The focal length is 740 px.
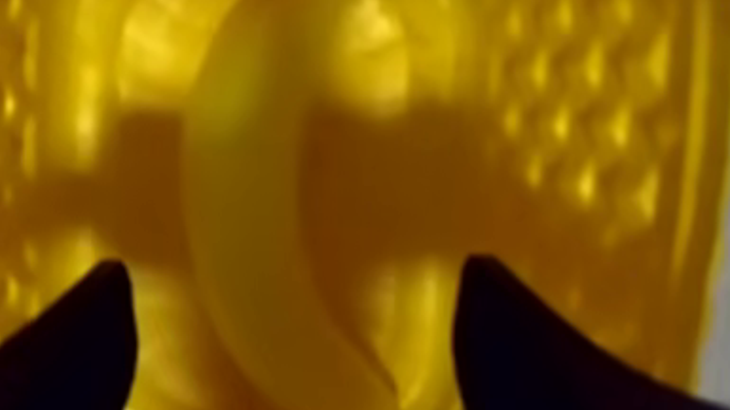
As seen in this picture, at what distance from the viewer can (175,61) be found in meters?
0.20

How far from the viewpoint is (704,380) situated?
27.0cm

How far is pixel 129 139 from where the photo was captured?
19.7 cm

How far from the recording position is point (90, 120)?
0.635 ft

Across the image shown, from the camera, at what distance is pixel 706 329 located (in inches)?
10.42

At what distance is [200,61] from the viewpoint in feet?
0.65

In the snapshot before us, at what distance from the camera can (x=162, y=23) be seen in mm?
195

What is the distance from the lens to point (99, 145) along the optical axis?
7.68 inches
